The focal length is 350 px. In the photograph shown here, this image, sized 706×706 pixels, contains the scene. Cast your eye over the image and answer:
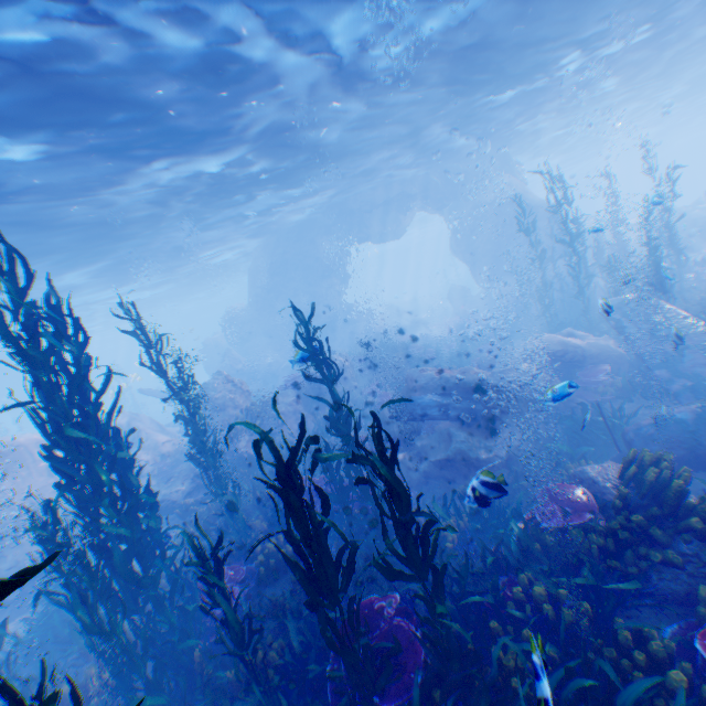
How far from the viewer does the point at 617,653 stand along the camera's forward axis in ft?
14.4

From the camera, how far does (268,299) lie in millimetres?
31969

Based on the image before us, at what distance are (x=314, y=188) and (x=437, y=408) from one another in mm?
16468

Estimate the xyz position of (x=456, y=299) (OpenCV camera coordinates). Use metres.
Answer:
(9.74, -5.05, 33.34)

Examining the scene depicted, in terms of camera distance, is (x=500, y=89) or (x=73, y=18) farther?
(x=500, y=89)

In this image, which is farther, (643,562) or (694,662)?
(643,562)

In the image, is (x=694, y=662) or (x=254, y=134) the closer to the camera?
(x=694, y=662)

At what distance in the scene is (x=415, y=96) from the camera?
1454 centimetres

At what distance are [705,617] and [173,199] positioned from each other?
2035cm

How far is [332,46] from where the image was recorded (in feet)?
32.9

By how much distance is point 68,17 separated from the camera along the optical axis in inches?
267

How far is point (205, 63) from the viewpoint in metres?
9.04

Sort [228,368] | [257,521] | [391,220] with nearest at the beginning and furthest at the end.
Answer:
[257,521], [228,368], [391,220]

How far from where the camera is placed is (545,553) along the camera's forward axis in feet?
19.4

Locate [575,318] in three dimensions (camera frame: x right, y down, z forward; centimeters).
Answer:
(1272, -199, 2020)

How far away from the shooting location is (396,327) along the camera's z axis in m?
42.8

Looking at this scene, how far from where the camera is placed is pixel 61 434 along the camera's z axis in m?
5.46

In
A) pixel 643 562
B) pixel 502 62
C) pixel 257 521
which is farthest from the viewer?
pixel 502 62

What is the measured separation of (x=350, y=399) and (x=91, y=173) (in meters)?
13.5

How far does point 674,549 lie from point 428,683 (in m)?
4.03

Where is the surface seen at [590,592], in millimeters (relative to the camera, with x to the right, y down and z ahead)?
(3449, 3481, 5121)

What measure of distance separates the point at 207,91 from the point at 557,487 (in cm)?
1325

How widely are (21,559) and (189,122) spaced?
15.9 metres
